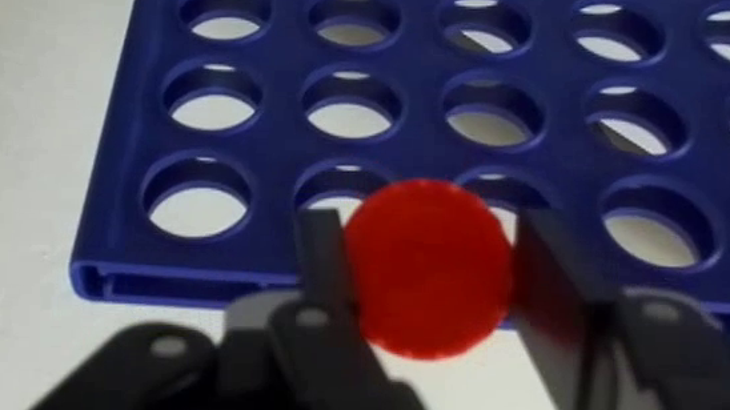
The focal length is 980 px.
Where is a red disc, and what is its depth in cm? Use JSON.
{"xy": [428, 246], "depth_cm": 16.7}
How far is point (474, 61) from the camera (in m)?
0.250
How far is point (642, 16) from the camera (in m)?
0.263
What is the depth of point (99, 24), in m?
0.402
